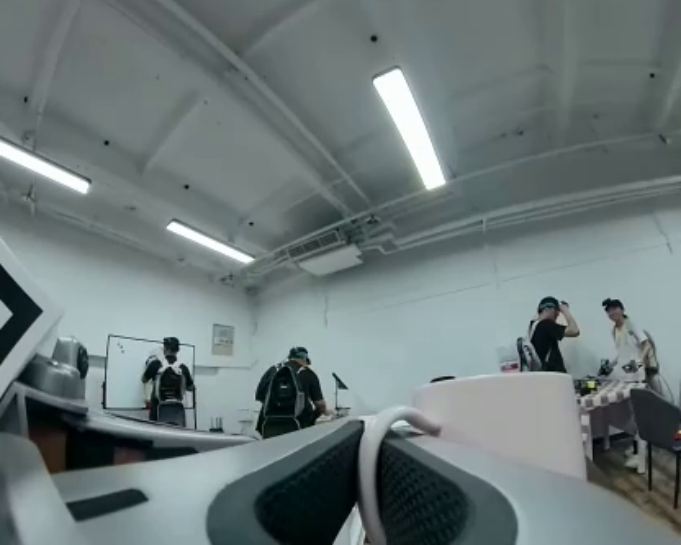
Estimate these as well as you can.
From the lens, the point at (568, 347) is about 195 centimeters away.
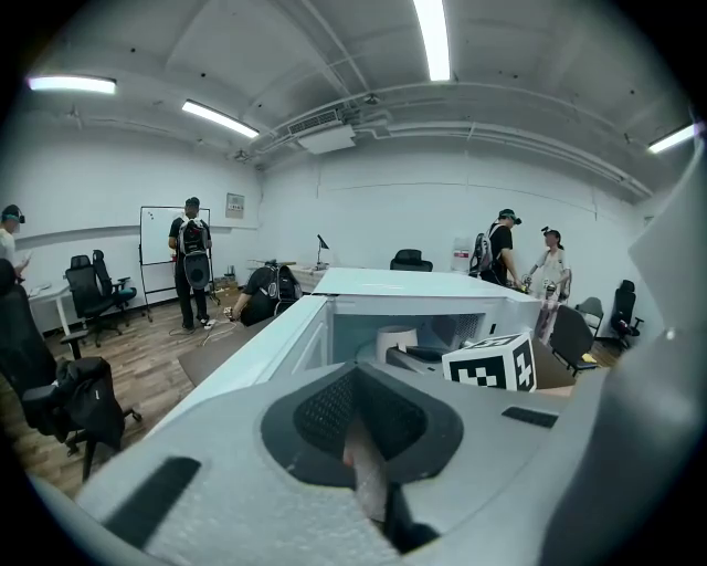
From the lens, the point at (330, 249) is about 301 centimeters away.
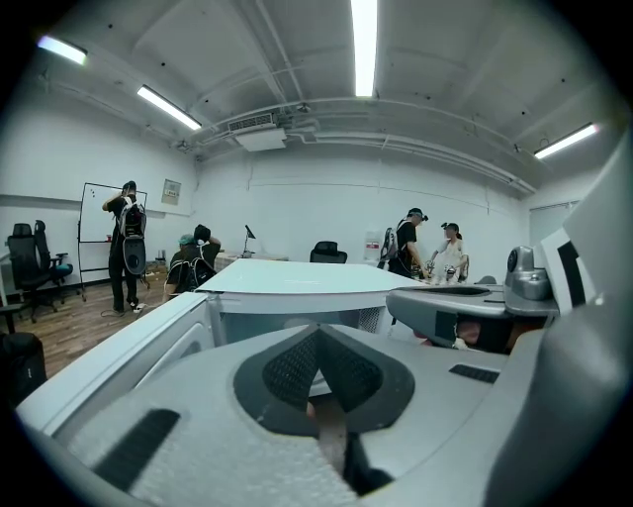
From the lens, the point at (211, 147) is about 267 centimeters away.
